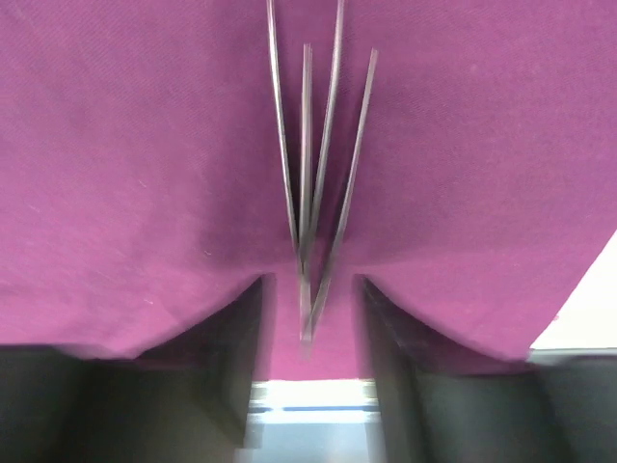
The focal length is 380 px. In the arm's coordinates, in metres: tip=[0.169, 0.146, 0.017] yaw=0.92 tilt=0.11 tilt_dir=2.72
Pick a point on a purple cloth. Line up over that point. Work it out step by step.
Purple cloth: at (142, 200)
Where the gripper would land: (312, 275)
Offset right in the image ≈ -0.059 m
Offset up in the image ≈ 0.036 m
Image right, in the arm's axes = (cos(yaw), sin(yaw)) = (cos(0.92), sin(0.92)) = (0.606, 0.796)
Image up, in the arm's axes = (-sin(yaw), cos(yaw)) = (-0.796, 0.606)
Move = offset right × image right + offset up × image up = -0.059 × (0.606, 0.796) + 0.036 × (-0.796, 0.606) = (-0.064, -0.025) m
New position = tip + move = (0.169, 0.146) + (-0.064, -0.025) = (0.105, 0.121) m
Length of the move = √((-0.064)² + (-0.025)²) = 0.069 m
Lined up already (within 0.02 m)? 0.069 ≥ 0.02, so no
